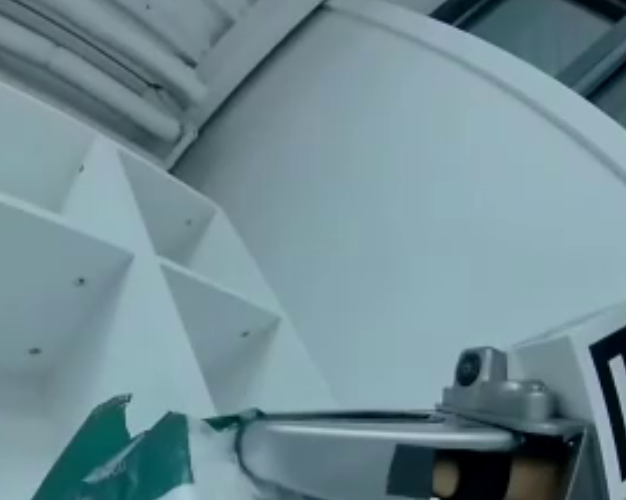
What is the distance between the camera and point (310, 440)? Answer in a sentence.
Answer:
The camera is separated from point (310, 440) by 116 millimetres.
What is the distance between the camera and point (10, 361)? Answer in a sentence.
Answer:
The camera is separated from point (10, 361) by 299 millimetres.
What is the distance between the camera and point (389, 491)? Answer in a sentence.
Answer:
The camera is separated from point (389, 491) by 105 millimetres.
